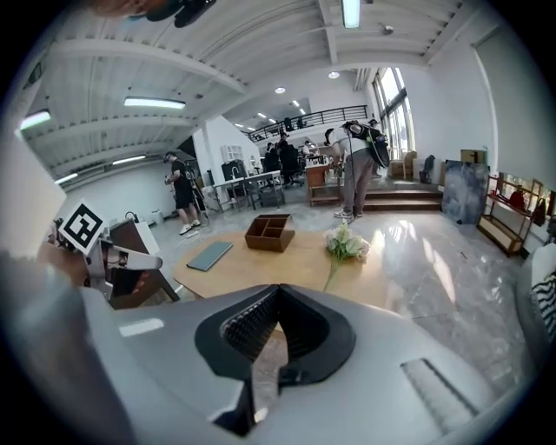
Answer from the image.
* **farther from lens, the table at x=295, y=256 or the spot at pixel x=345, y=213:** The spot at pixel x=345, y=213
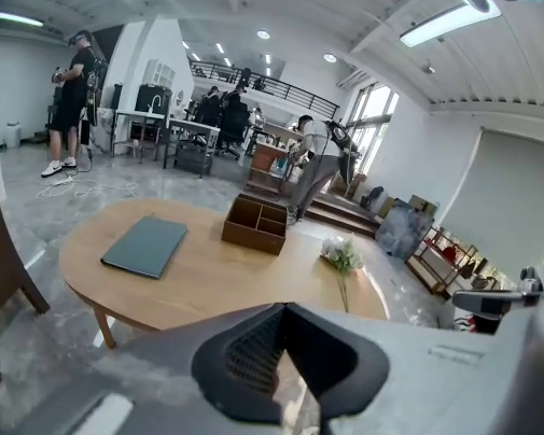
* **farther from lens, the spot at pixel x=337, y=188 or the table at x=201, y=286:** The spot at pixel x=337, y=188
